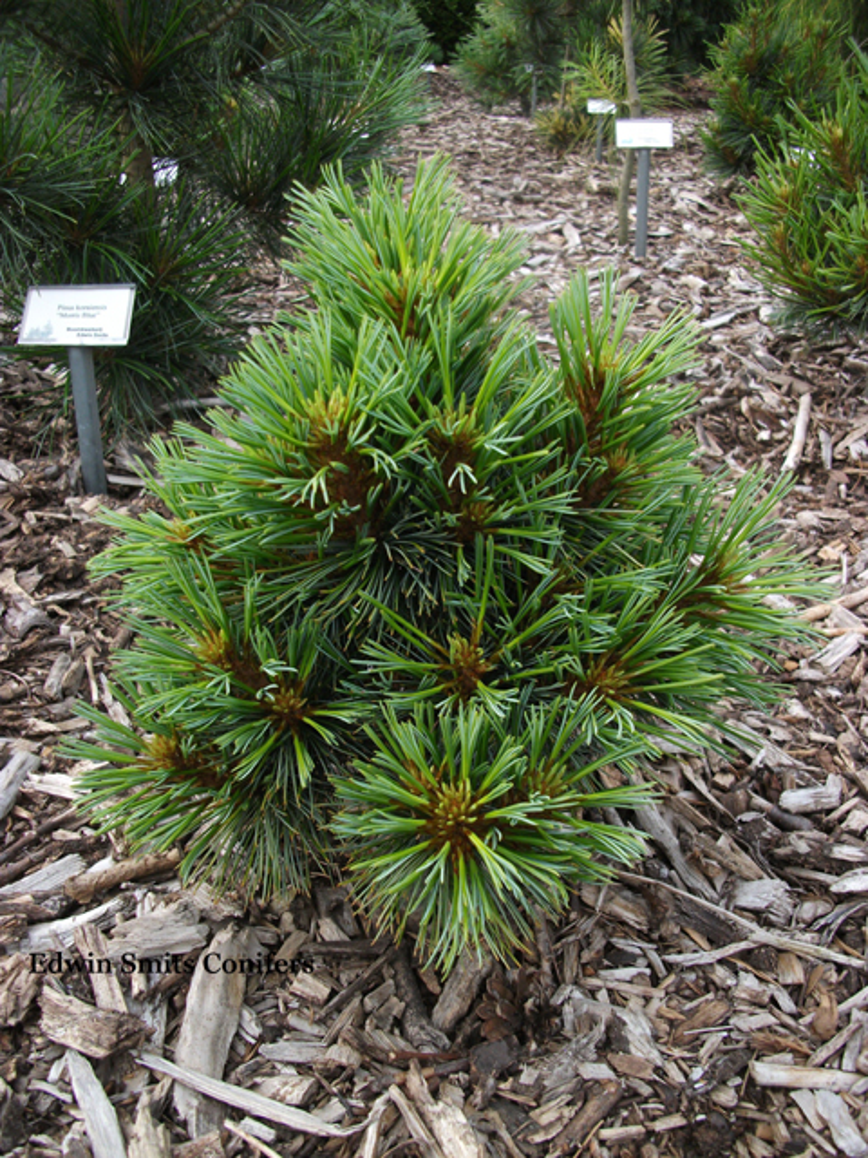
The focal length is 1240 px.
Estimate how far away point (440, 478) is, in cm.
63.1
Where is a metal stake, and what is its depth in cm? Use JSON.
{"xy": [87, 418], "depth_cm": 117.6}
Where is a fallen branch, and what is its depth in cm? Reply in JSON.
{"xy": [248, 1101], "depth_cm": 69.8}
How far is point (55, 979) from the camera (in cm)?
75.5
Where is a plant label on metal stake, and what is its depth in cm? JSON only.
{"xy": [80, 337], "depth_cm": 112.4}
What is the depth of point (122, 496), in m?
1.24
